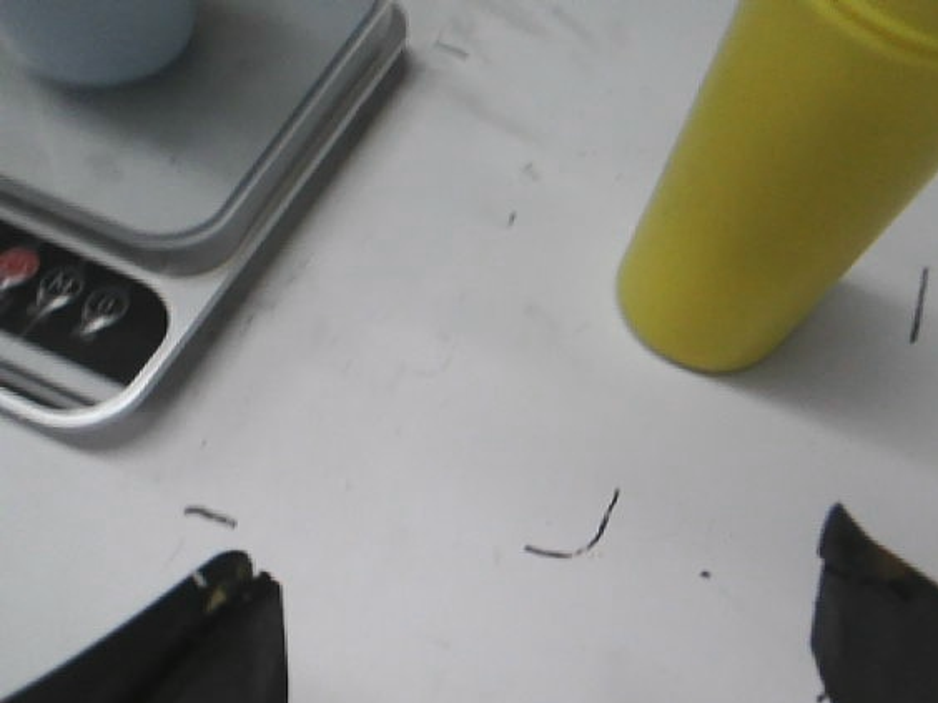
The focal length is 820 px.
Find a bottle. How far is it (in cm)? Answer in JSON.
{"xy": [834, 103], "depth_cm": 16.7}
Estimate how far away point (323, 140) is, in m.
0.278
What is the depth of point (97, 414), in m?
0.226
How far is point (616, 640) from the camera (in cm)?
24.2
